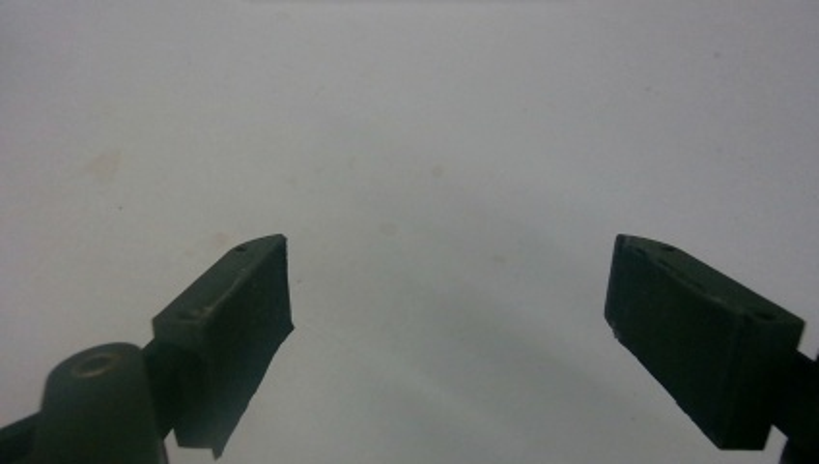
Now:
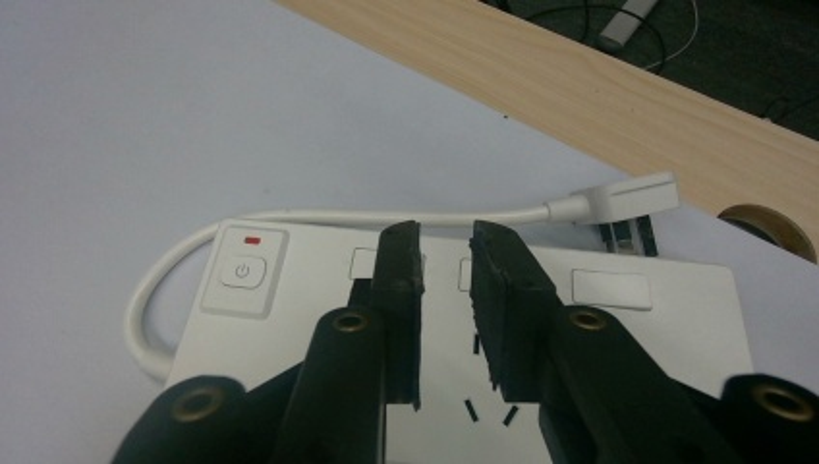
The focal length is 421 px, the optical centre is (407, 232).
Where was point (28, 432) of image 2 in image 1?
[144, 0]
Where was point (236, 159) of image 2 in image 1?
out of view
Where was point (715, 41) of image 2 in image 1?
out of view
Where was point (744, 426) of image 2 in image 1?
on the gripper
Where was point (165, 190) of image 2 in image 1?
out of view
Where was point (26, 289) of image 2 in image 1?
out of view
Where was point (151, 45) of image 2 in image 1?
out of view
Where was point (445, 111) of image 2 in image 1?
out of view
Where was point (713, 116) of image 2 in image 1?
out of view
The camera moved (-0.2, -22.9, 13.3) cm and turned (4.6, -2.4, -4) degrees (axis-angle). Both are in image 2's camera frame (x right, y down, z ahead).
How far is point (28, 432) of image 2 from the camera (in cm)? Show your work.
In image 1: (144, 0)
Lens distortion: small
With the camera's turn undone = (144, 0) rotated by (-4.6, 2.4, 4) degrees = (192, 31)
Parallax in y = 31 − 432 = -401 px
Pixels from centre = 31 − 232 = -201 px
Depth = (focal length × move down − pixels from centre × move ahead) / parallax = (421 × (-22.9) − (-201) × 13.3) / (-401) = (-9640.9 − (-2673.3)) / (-401) = -6967.6 / (-401) = 17.4 cm
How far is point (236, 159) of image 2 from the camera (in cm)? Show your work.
In image 1: out of view, so can't triangulate
Depth by eye ≈ 22.7 cm
